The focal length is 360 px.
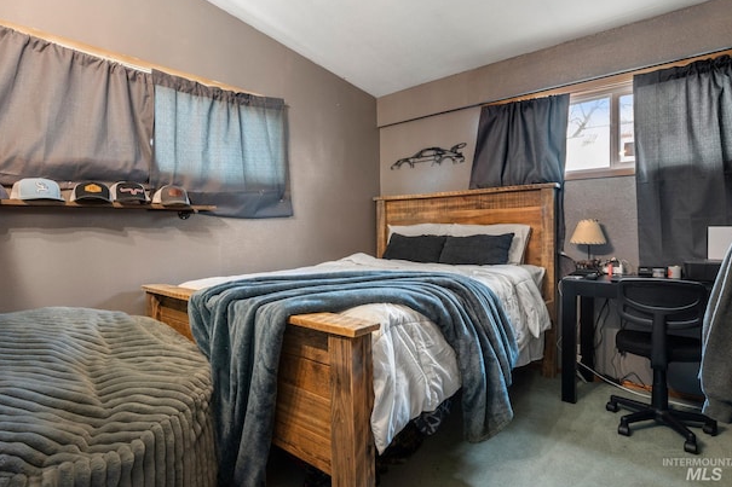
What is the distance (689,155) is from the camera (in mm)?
2295

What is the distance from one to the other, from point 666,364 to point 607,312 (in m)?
0.85

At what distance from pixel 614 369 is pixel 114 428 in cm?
294

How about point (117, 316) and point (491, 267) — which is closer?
point (117, 316)

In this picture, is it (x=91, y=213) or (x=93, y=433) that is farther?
(x=91, y=213)

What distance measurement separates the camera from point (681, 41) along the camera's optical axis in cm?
234

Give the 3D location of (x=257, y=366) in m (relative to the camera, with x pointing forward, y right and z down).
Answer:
(1.21, -0.36, 0.41)

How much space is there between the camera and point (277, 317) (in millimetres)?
1188

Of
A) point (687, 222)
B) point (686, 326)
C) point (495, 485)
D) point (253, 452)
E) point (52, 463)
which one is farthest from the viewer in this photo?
point (687, 222)

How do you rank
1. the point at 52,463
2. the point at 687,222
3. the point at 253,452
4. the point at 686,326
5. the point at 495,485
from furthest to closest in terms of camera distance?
the point at 687,222 > the point at 686,326 > the point at 495,485 > the point at 253,452 > the point at 52,463

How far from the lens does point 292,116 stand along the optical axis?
312cm

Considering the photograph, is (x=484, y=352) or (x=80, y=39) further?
(x=80, y=39)

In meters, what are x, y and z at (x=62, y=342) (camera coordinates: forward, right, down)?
(1.32, -1.11, 0.36)

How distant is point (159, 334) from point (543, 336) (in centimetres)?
245

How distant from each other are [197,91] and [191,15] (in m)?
0.53

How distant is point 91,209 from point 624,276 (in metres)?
3.30

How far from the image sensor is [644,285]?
1837 millimetres

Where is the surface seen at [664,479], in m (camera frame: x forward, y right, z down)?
(1.51, 1.24, 0.98)

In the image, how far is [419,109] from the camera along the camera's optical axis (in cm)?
359

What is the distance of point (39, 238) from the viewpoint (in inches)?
75.4

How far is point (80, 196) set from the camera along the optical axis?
1.87 metres

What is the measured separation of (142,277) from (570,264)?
300cm

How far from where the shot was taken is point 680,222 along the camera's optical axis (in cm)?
231
